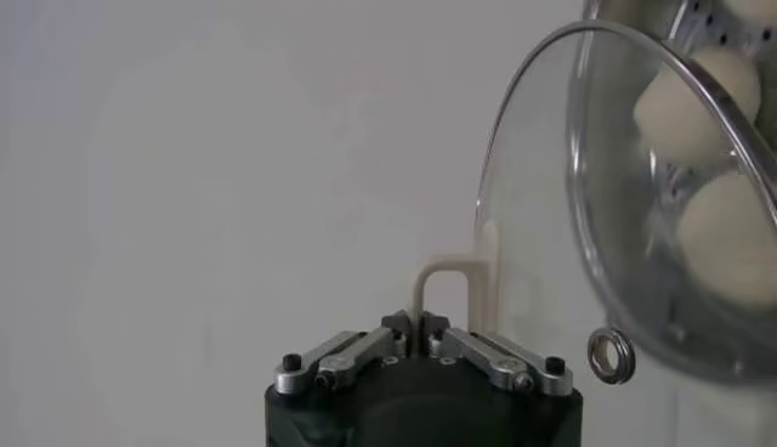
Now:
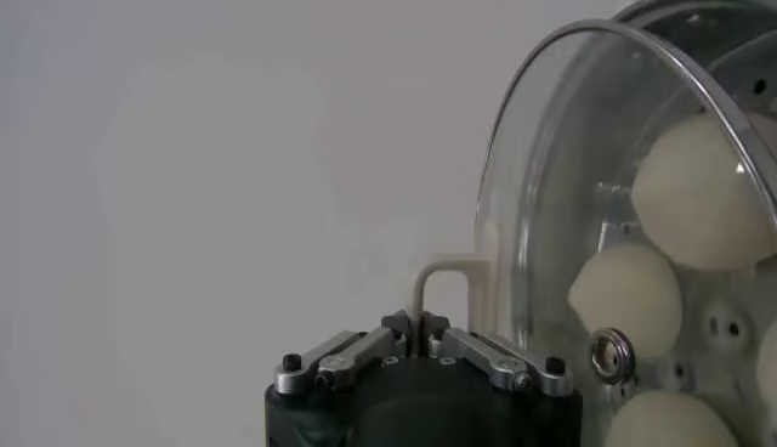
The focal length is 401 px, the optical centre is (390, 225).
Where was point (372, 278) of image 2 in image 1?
[412, 170]
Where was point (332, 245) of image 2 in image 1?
[372, 138]
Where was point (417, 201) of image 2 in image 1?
[455, 91]
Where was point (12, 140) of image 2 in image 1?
[58, 46]
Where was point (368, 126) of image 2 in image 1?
[406, 17]
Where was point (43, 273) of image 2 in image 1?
[93, 177]
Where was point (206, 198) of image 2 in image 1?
[248, 95]
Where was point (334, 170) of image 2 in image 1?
[373, 62]
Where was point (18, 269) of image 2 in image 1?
[70, 173]
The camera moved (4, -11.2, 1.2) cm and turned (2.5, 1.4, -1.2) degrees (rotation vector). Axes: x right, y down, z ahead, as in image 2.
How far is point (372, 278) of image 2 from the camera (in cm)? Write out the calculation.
Same point in image 1: (412, 170)
Lens distortion: small
With the camera's turn undone = (412, 170) rotated by (-2.5, -1.4, 1.2) degrees = (403, 188)
Shift in y = 188 - 278 = -90 px
Pixels from centre = 188 - 225 = -37 px
Depth = (focal length * move down - pixels from centre * move ahead) / shift = (401 * (-11.2) - (-37) * 1.2) / (-90) = (-4491.2 - (-44.4)) / (-90) = -4446.8 / (-90) = 49.4 cm
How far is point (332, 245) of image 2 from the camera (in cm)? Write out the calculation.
Same point in image 1: (372, 138)
Lens distortion: small
With the camera's turn undone = (372, 138) rotated by (-2.5, -1.4, 1.2) degrees = (364, 156)
Shift in y = 156 - 245 = -89 px
Pixels from centre = 156 - 225 = -69 px
Depth = (focal length * move down - pixels from centre * move ahead) / shift = (401 * (-11.2) - (-69) * 1.2) / (-89) = (-4491.2 - (-82.8)) / (-89) = -4408.4 / (-89) = 49.5 cm
